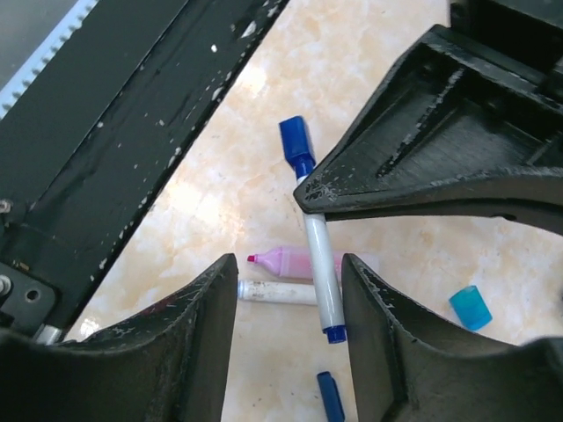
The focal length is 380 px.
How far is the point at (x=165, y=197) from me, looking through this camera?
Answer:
It's 29.4 cm away.
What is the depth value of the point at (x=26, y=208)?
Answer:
The point at (x=26, y=208) sits about 27.0 cm away.
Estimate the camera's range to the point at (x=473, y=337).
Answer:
Roughly 7.5 cm.
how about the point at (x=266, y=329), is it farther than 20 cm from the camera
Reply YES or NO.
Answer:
YES
